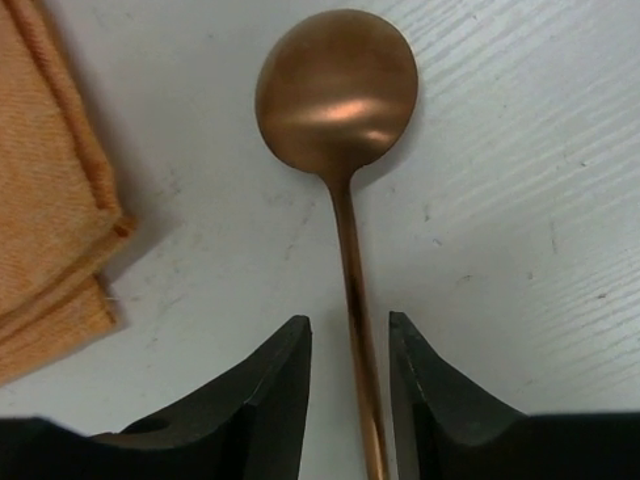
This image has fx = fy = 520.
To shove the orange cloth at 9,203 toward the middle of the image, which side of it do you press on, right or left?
left
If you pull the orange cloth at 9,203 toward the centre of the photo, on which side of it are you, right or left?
right
